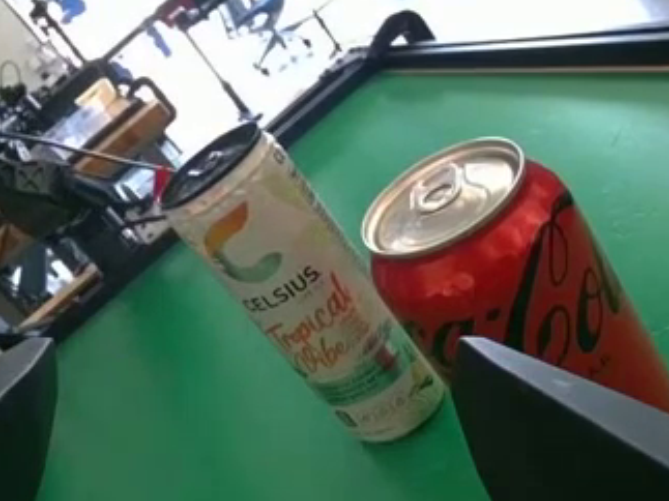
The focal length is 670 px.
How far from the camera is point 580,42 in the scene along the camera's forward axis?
1.708ft

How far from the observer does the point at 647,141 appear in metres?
0.418

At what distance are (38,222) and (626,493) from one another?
0.689 metres

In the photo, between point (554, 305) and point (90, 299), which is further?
point (90, 299)

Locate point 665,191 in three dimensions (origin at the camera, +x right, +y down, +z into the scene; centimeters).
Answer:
(16.5, -3.0, 37.7)

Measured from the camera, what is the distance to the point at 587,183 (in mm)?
418

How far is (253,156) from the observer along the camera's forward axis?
0.268 m

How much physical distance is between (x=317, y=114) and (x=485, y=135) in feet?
0.960

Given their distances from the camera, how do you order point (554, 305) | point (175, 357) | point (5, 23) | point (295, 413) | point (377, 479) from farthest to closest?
point (5, 23) → point (175, 357) → point (295, 413) → point (377, 479) → point (554, 305)

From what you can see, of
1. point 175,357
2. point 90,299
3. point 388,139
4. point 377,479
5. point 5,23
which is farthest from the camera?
point 5,23

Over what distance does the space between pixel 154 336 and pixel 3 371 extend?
1.728 ft

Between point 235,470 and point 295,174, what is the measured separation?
193mm

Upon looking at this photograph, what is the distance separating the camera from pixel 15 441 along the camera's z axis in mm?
81

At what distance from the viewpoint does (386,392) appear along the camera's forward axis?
32.2 cm

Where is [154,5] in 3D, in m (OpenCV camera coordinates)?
(-0.972, -1.326, 3.540)

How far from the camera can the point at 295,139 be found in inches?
30.73

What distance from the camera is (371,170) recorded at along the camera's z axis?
1.971 ft

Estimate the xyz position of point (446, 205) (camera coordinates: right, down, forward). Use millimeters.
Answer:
(33, -13, 214)

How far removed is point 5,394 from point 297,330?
22.1 centimetres

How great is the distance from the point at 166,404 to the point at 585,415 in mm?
441

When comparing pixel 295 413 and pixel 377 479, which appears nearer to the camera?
pixel 377 479

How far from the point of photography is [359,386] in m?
0.318

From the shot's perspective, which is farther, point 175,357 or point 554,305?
point 175,357
